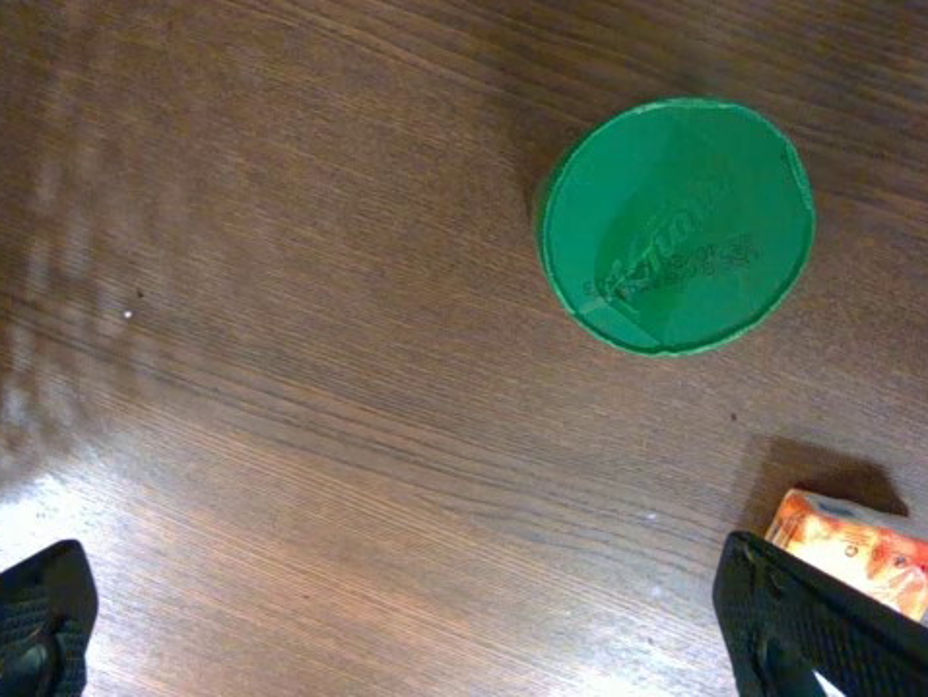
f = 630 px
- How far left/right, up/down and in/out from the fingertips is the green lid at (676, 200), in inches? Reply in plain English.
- Shift 2.6 inches to the right, 1.4 inches up and 3.4 inches forward.
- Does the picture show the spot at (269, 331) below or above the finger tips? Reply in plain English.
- In the picture, the spot at (269, 331) is above the finger tips.
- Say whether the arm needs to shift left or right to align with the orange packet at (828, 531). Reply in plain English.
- Should be right.
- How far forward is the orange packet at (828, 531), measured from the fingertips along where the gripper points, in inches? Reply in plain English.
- I'd say 4.2 inches.
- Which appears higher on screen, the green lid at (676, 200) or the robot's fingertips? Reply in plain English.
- In the shot, the green lid at (676, 200) appears higher than the robot's fingertips.
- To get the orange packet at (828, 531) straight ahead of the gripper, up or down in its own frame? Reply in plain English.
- In the gripper's own frame, pointing straight at the orange packet at (828, 531) requires the gripper to move down.
